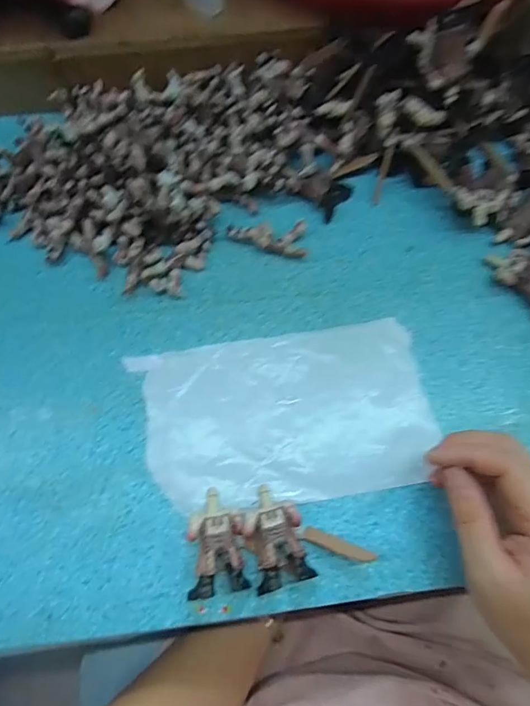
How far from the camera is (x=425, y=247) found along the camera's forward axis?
0.350 metres

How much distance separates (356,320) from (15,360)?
25.5 cm

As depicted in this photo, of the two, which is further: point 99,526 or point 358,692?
point 358,692

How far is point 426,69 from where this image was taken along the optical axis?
320 mm

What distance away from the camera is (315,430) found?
11.93 inches

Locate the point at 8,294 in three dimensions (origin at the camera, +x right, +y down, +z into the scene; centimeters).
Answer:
(-19.7, -4.5, 33.4)

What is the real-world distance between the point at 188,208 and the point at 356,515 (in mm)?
246

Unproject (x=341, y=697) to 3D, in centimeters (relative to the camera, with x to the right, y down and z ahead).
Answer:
(5.4, 24.3, 30.7)

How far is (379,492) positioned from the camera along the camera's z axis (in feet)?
0.953

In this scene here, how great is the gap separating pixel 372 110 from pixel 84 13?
0.786ft

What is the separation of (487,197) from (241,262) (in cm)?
19.3

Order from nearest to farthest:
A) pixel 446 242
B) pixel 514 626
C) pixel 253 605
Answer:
pixel 514 626, pixel 253 605, pixel 446 242

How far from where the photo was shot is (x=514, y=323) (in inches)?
13.00

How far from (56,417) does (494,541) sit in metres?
0.283

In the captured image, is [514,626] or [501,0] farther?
[501,0]

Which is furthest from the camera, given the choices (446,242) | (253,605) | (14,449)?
(446,242)

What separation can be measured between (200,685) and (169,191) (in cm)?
34.2

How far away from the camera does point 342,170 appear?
0.364 meters

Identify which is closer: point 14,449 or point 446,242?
point 14,449

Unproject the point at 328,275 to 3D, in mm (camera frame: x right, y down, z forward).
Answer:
(50, -61, 343)

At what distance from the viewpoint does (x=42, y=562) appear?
27.3cm

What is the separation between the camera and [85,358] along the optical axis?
32.0cm

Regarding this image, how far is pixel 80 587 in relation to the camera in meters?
0.268
